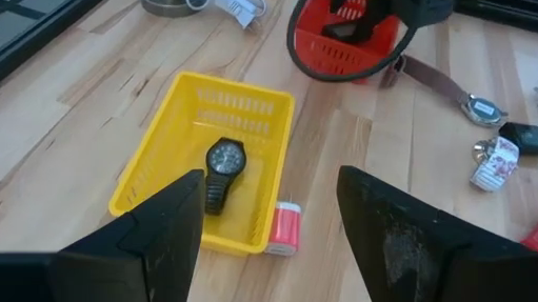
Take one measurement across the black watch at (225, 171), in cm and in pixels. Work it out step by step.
True span ≈ 6.1 cm
Edges: (224, 204), (227, 138)
Span in pixels = √((227 − 224)² + (204 − 138)²) = 66 px
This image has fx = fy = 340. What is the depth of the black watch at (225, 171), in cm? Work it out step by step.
Distance = focal length × true span ÷ span in pixels = 340 × 6.1 ÷ 66 = 31.4 cm
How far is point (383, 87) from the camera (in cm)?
41.9
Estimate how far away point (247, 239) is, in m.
0.285
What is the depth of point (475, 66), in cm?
45.9
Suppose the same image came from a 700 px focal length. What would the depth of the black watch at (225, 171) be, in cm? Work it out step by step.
Distance = focal length × true span ÷ span in pixels = 700 × 6.1 ÷ 66 = 64.7 cm
